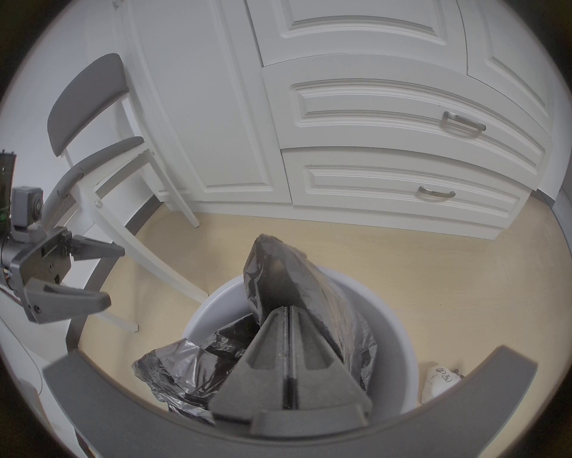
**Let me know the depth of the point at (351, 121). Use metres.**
roughly 0.250 metres

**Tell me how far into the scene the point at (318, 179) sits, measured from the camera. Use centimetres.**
roughly 38.6 centimetres

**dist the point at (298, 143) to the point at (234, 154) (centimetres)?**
roughly 18.9 centimetres

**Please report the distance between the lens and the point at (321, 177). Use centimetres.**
roughly 38.0 centimetres

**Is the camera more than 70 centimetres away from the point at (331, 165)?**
no

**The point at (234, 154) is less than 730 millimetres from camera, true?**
yes

